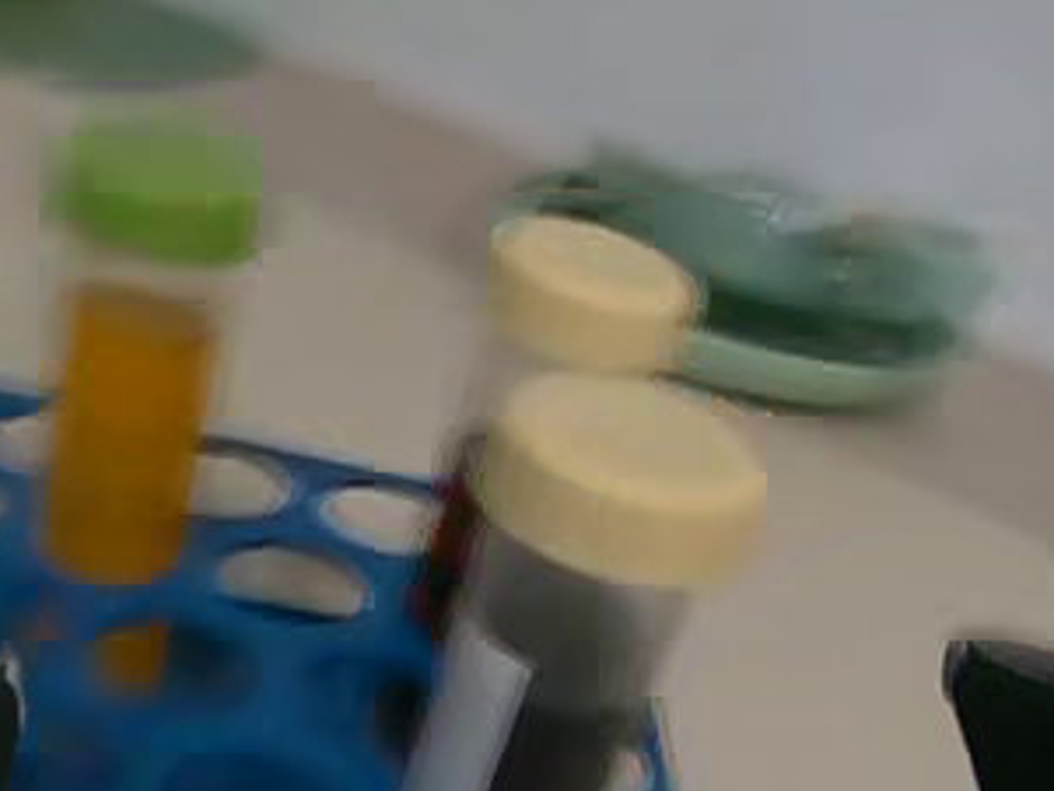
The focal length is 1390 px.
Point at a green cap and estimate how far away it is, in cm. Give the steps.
Position in the image: (152, 190)
Endpoints: (54, 182), (260, 201)
Size in the image = sqrt((260 - 54)^2 + (201 - 182)^2) = 207 px
Physical size: about 3.1 cm
Distance from the camera = focal length * physical size / size in the image = 1390 * 3.1 / 207 = 20.8 cm
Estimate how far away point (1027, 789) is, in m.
0.09
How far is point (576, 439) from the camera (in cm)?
16.6
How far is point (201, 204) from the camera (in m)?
0.21
